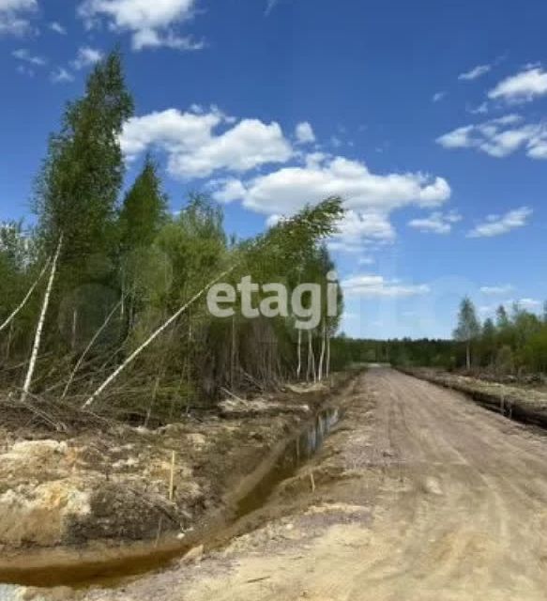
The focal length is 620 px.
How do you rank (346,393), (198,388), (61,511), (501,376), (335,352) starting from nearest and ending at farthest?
(61,511), (198,388), (346,393), (501,376), (335,352)

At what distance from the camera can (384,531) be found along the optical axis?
8438 millimetres

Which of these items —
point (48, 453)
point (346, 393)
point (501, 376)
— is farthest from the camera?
point (501, 376)

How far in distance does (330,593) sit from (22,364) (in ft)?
38.5

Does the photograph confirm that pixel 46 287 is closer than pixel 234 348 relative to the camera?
Yes

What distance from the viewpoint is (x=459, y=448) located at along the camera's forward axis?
16516 mm

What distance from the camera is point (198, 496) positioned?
1106 cm

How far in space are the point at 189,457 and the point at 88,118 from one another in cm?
890

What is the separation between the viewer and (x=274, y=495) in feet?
41.7

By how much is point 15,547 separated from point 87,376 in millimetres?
8819

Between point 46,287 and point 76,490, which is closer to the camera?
point 76,490

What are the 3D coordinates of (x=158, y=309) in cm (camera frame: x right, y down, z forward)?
(-333, 26, 1786)

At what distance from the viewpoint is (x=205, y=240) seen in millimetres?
20438

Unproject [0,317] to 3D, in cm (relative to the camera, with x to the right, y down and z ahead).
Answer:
(-768, 49, 1742)

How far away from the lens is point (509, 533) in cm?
827

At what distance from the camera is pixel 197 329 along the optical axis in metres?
19.9

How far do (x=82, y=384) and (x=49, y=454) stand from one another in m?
5.97

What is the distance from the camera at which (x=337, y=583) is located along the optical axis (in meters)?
6.43

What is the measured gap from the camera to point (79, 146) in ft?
51.6

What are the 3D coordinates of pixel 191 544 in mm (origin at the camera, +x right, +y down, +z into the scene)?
(-1233, 3678, 9359)

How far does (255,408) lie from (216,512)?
13309mm

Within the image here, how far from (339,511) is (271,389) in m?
22.7

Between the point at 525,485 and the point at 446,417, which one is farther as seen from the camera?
the point at 446,417
